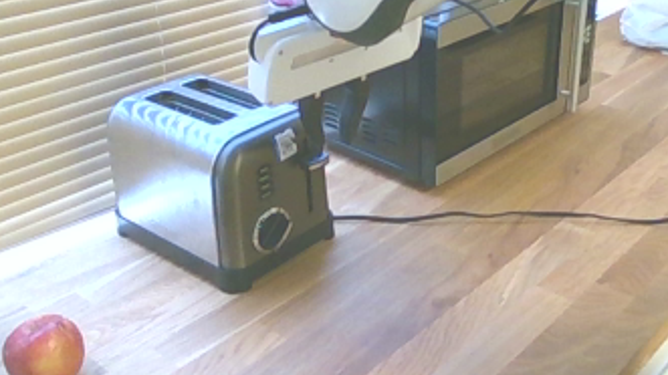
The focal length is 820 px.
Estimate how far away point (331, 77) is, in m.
0.833
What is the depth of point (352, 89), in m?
0.891
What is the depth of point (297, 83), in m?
0.806
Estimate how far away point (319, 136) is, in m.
0.886
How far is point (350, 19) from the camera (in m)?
0.632
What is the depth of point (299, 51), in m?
0.783
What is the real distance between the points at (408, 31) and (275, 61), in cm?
16.7
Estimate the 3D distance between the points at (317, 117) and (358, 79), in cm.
6.0
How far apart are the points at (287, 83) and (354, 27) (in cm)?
17.9
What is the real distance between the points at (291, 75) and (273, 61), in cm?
3.1
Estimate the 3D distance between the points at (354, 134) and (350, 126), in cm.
1.0
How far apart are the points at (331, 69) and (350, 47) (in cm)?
2.9
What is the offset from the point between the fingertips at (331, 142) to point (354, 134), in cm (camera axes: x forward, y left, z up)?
0.0, -2.5, 0.9
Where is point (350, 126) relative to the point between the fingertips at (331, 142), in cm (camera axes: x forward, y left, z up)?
-0.2, -2.1, 1.8
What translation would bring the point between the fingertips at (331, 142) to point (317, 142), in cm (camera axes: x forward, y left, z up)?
-3.3, 1.2, -0.1
